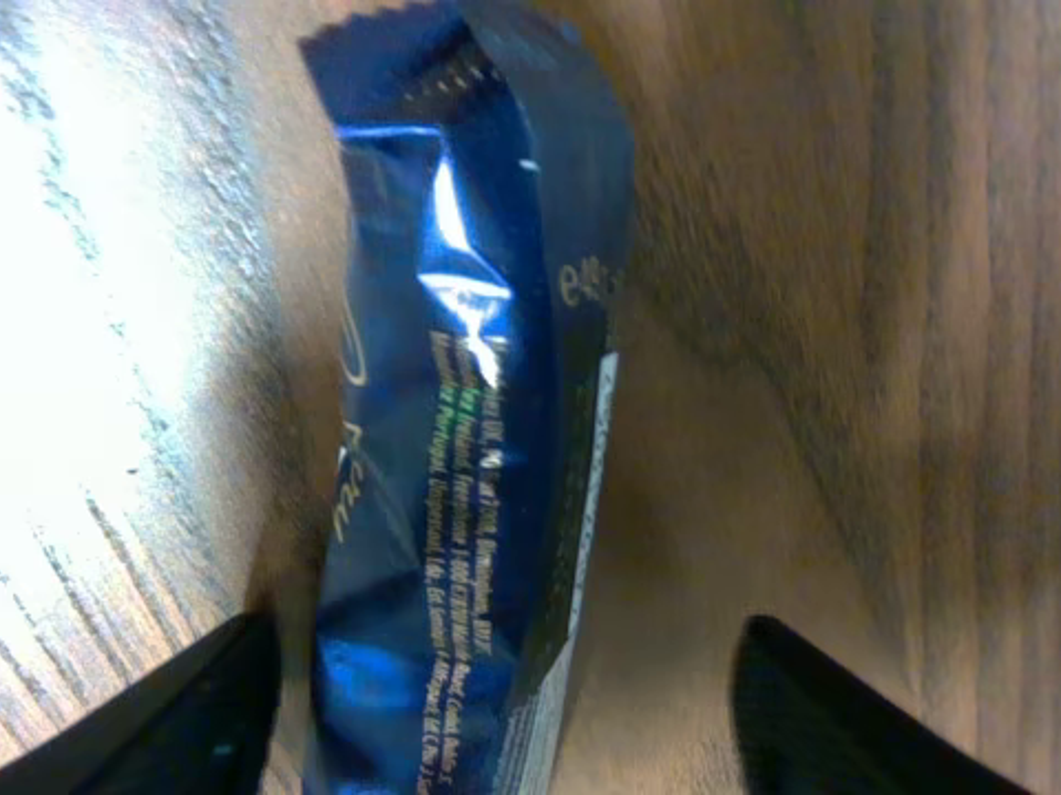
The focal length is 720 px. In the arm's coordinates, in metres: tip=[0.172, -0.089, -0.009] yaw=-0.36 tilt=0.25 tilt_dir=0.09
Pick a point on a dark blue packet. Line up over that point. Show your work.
Dark blue packet: pixel (465, 91)
Where the gripper would land: (491, 651)
Offset right in the image ≈ -0.004 m
Offset up in the image ≈ 0.068 m
Image right, in the arm's axes = (cos(yaw), sin(yaw)) = (cos(-0.36), sin(-0.36)) = (0.936, -0.352)
Image up, in the arm's axes = (-sin(yaw), cos(yaw)) = (0.352, 0.936)
Move = offset right * image right + offset up * image up = -0.004 * (0.936, -0.352) + 0.068 * (0.352, 0.936) = (0.020, 0.065) m
Goal = tip + move = (0.172, -0.089) + (0.020, 0.065) = (0.192, -0.024) m
Length of the move = sqrt(0.020^2 + 0.065^2) = 0.068 m
Lined up before moving (within 0.02 m)? 0.068 >= 0.02, so no
